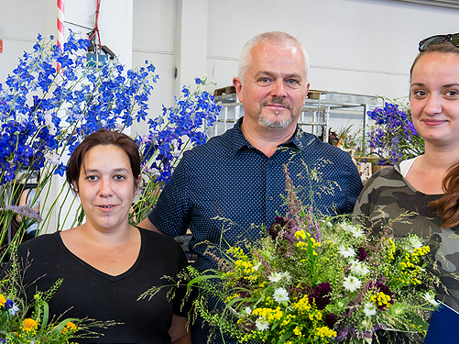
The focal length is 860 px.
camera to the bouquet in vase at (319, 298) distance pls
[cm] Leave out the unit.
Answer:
164
